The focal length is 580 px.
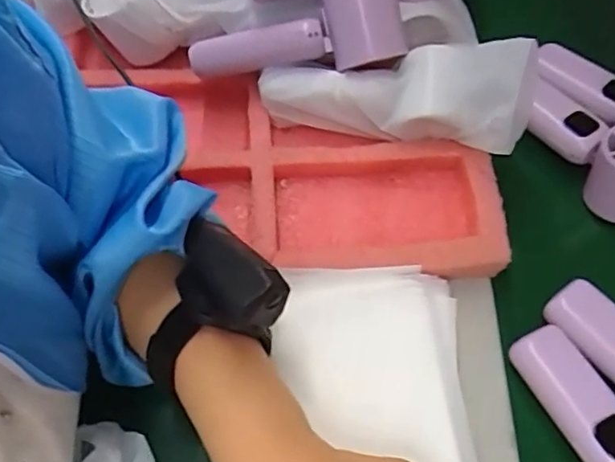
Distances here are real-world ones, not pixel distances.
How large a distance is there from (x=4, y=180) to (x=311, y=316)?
221 millimetres

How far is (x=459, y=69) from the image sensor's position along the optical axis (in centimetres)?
39.0

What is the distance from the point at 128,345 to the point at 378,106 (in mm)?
228

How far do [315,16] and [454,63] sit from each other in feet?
0.339

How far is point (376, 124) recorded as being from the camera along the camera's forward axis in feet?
1.367

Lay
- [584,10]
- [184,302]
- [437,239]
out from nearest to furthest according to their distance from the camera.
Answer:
[184,302], [437,239], [584,10]

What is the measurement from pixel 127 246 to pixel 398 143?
216 millimetres

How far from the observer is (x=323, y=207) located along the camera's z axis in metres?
0.421

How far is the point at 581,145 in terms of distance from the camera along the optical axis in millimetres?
414

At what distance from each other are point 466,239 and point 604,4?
60.3 cm

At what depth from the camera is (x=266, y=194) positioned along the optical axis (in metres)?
0.420

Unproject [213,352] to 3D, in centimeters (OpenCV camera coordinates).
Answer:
(-4.9, 6.4, 30.3)

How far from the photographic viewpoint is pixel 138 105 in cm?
34.5

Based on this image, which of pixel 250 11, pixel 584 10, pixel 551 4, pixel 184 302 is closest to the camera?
pixel 184 302

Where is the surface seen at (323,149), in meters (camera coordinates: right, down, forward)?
(0.013, -0.058, 0.419)

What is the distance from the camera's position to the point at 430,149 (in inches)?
16.51

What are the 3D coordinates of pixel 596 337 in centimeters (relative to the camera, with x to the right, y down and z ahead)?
(18.6, 6.8, 35.6)

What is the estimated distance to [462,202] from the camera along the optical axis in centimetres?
40.2

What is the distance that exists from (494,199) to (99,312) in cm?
26.2

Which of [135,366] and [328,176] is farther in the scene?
[328,176]

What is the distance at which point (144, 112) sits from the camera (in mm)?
341

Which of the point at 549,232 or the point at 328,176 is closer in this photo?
the point at 328,176

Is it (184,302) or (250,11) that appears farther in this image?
(250,11)
